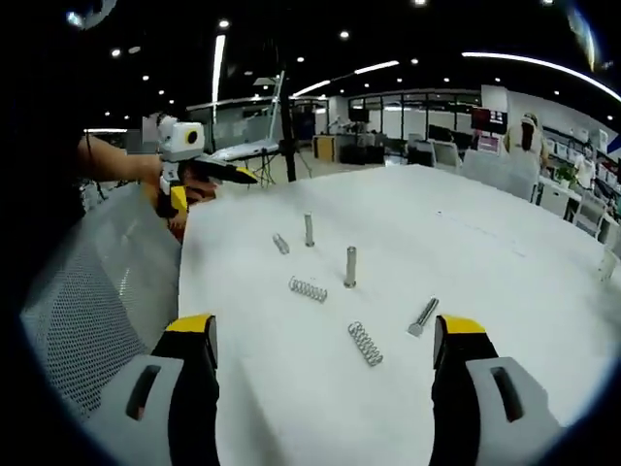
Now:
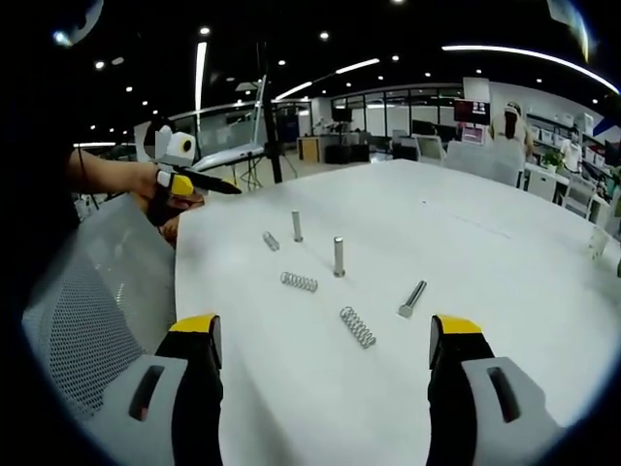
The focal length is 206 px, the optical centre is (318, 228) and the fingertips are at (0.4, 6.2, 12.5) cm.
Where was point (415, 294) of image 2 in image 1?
[426, 311]
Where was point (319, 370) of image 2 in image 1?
[324, 386]
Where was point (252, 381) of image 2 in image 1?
[248, 380]
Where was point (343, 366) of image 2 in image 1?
[348, 384]
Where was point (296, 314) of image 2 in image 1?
[303, 324]
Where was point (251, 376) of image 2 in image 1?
[247, 375]
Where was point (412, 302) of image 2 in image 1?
[423, 320]
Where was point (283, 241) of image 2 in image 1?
[294, 244]
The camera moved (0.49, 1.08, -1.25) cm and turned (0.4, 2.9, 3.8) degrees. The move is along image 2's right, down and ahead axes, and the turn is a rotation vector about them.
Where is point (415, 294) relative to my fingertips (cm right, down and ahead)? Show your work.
Match in image 1: (426, 311)
Lens distortion: too large to triangulate
Depth by eye ≈ 22.3 cm
Right of the camera ≈ 11.7 cm
Down from the camera ≈ 8.0 cm
From the fingertips = (right, down, depth) − fingertips = (11.7, 8.0, 22.3) − (0.4, 6.2, 12.5) = (11.3, 1.8, 9.8) cm
Between the fingers? no
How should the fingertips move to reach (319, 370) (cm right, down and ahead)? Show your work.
Match in image 1: (324, 386)
Lens distortion: too large to triangulate
Depth by eye ≈ 15.8 cm
Right of the camera ≈ 0.1 cm
Down from the camera ≈ 13.2 cm
From the fingertips = (right, down, depth) − fingertips = (0.1, 13.2, 15.8) − (0.4, 6.2, 12.5) = (-0.3, 7.0, 3.3) cm
Between the fingers? no
